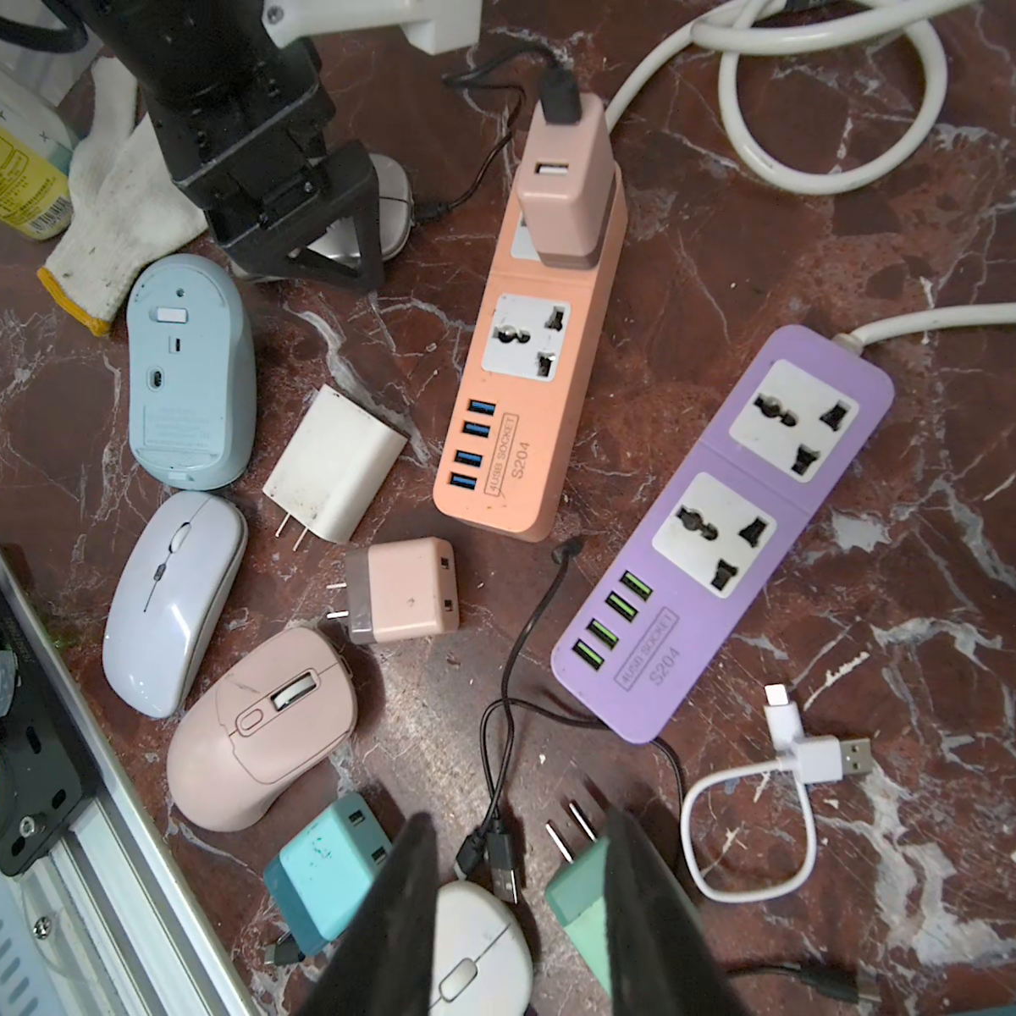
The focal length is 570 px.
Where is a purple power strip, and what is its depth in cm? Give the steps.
Pixel: (803, 411)
Edges: (592, 711), (844, 351)
Apparent span = √((844 - 592)² + (711 - 351)²) = 439 px
Physical span ≈ 15.8 cm
Distance = focal length × physical span / apparent span = 570 × 15.8 / 439 = 20.5 cm
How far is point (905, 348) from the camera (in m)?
0.236
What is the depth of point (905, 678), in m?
0.220
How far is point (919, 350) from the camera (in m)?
0.234
